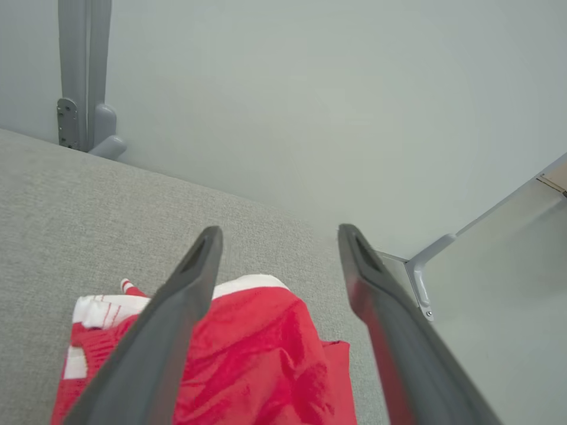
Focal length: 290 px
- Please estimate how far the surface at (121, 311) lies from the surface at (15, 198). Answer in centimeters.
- 16.0 cm
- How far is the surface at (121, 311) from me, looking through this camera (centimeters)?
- 17.8 cm
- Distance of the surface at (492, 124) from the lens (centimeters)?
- 67.0 cm
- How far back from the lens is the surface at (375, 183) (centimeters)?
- 77.3 cm
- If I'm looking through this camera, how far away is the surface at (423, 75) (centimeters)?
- 57.2 cm
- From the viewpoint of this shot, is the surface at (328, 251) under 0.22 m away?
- no
